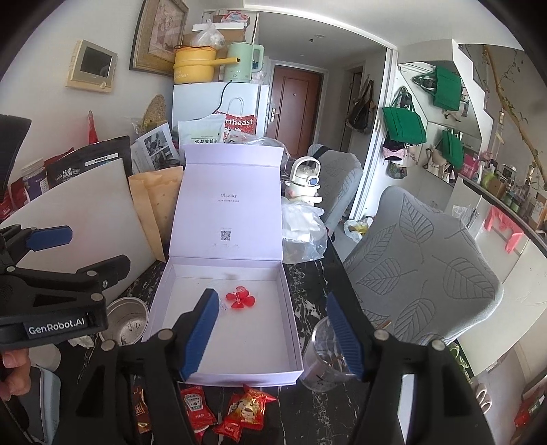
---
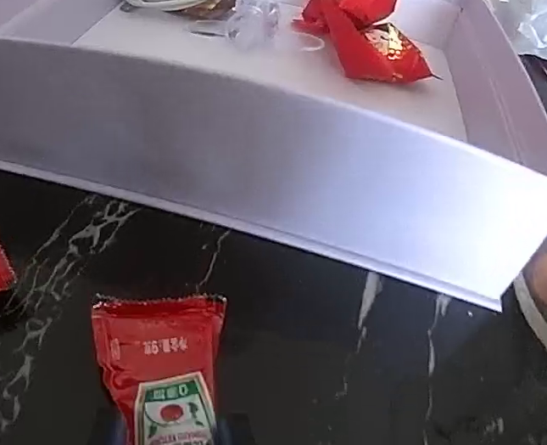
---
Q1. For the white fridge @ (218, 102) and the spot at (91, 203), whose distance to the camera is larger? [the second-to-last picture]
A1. the white fridge @ (218, 102)

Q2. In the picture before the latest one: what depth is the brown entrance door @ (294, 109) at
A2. 3.47m

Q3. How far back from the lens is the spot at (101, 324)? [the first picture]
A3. 0.07m

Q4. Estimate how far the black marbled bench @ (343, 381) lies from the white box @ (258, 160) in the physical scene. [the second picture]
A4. 0.07m

